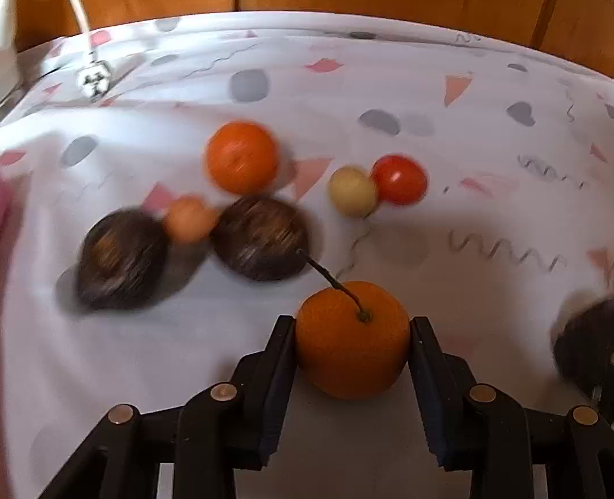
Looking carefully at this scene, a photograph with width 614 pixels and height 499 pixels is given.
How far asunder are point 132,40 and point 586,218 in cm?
45.7

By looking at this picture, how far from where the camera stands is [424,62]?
0.303 meters

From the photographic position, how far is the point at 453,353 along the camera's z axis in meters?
0.130

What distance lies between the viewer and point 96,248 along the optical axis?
0.416 ft

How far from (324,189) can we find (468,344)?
4.27 inches

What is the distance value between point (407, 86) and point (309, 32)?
16.1cm

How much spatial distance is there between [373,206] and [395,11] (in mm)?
308

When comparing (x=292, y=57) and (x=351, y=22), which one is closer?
(x=292, y=57)

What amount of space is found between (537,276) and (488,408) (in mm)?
120

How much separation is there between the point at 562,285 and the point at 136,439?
0.642 ft

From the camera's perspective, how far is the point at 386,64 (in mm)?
293

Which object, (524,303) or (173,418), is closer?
(173,418)

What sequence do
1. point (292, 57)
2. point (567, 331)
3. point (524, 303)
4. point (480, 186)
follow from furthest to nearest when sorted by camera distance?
point (292, 57), point (480, 186), point (524, 303), point (567, 331)

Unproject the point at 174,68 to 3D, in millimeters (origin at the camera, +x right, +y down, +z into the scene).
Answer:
(-129, -165, 282)

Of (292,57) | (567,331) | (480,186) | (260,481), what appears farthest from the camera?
(292,57)

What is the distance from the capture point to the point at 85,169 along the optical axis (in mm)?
188

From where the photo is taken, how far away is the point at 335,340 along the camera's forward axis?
10.2 cm

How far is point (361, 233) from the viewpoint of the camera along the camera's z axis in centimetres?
17.0

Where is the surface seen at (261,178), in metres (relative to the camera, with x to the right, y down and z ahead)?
(-0.022, -0.034, 0.166)

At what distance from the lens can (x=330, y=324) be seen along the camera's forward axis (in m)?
0.105

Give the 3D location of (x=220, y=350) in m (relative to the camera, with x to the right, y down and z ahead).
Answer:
(-0.034, 0.038, 0.128)

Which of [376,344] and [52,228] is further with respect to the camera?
[52,228]

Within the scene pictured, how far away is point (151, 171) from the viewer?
0.622 feet
